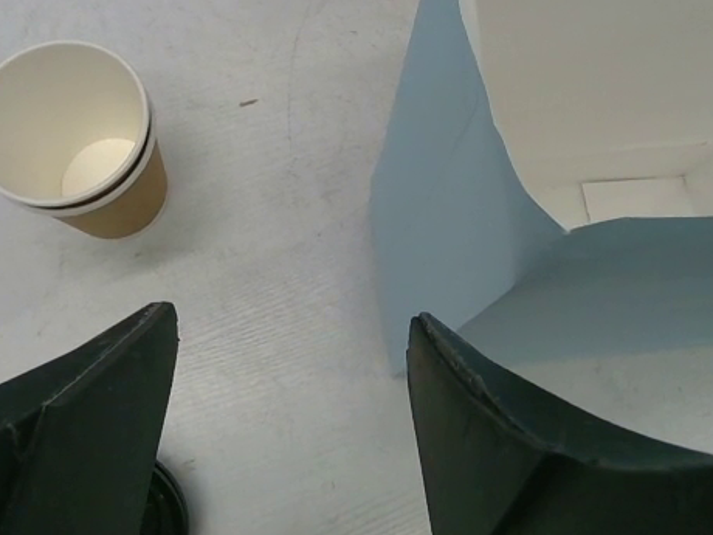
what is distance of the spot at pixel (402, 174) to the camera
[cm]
25.0cm
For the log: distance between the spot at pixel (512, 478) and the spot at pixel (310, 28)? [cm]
39.9cm
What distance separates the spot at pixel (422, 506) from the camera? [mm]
350mm
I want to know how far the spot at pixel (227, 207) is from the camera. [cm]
38.3cm
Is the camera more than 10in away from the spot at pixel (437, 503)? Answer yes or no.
no
